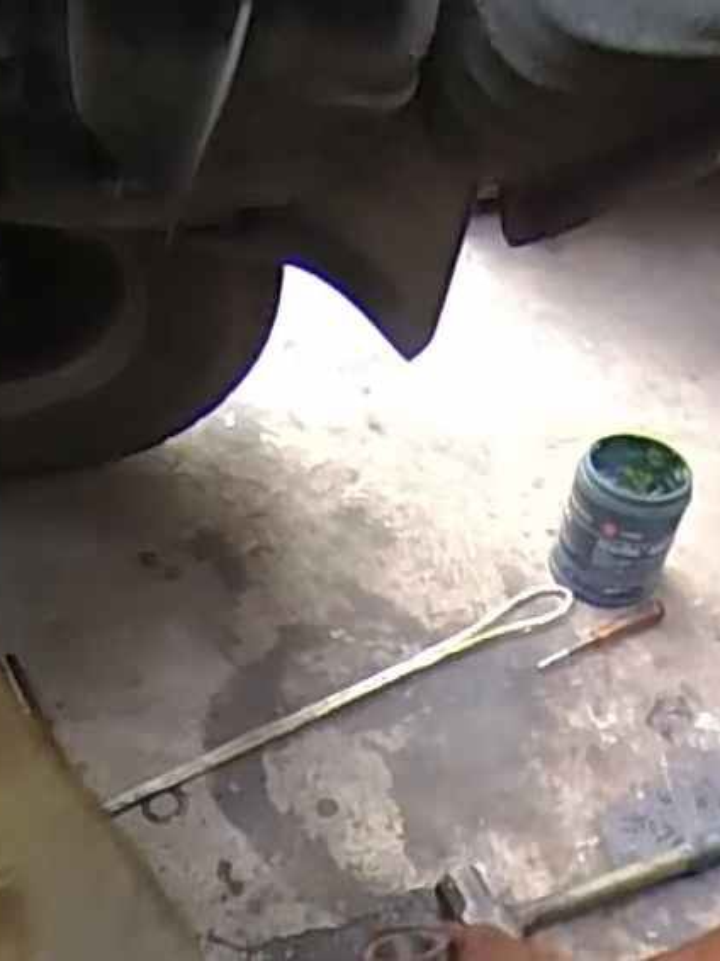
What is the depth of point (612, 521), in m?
1.313
